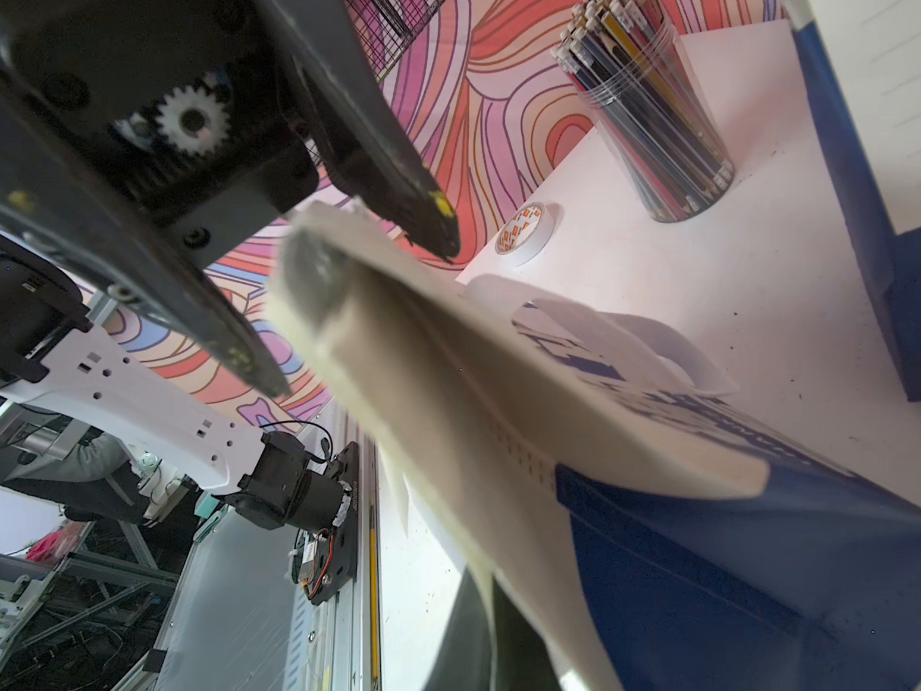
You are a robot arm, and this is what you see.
| longest side of the pencil cup at pixel 657,129 | 15.1 centimetres |
| depth of the pencil cup at pixel 657,129 | 33.8 centimetres |
